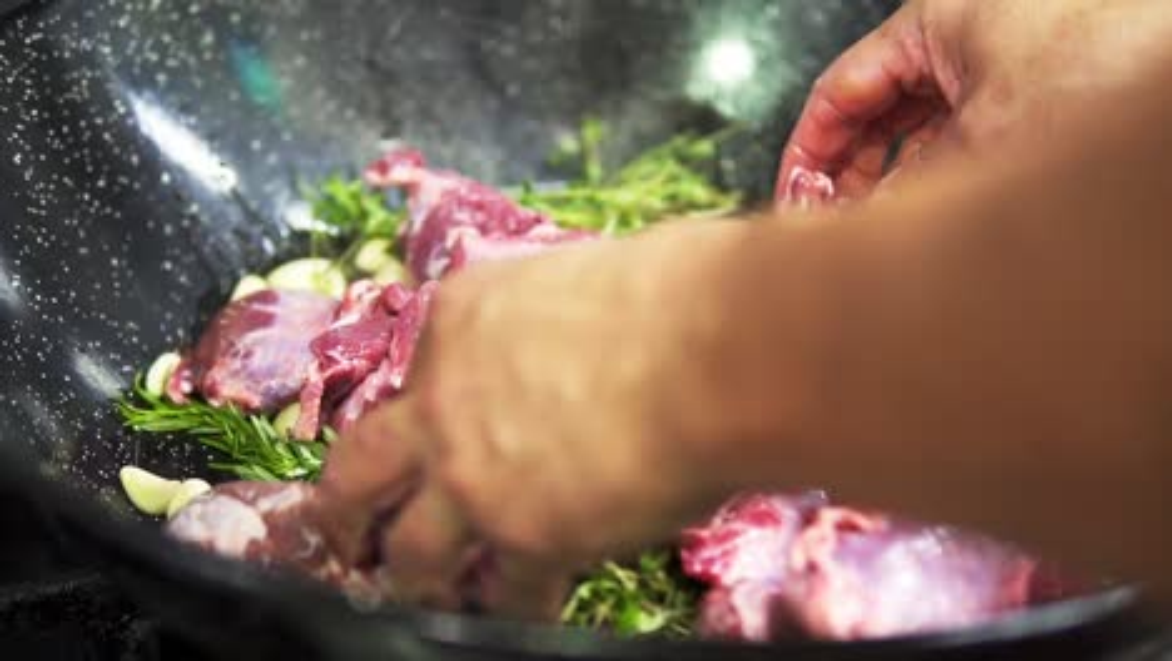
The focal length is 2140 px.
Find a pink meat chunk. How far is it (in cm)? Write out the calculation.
Pixel: (852, 572)
Edges: (682, 557), (1068, 587)
Size in the image = sqrt((1068 - 682)^2 + (587 - 557)^2) = 387 px
Real size: about 10.0 cm
Distance from the camera = focal length * real size / size in the image = 2140 * 10.0 / 387 = 55.3 cm
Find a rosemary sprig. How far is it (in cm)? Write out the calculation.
Pixel: (226, 436)
Edges: (118, 401), (319, 469)
Size in the image = sqrt((319 - 118)^2 + (469 - 401)^2) = 212 px
Real size: about 6.5 cm
Distance from the camera = focal length * real size / size in the image = 2140 * 6.5 / 212 = 65.6 cm
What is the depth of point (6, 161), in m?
0.664
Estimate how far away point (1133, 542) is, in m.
0.413
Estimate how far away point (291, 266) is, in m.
0.745
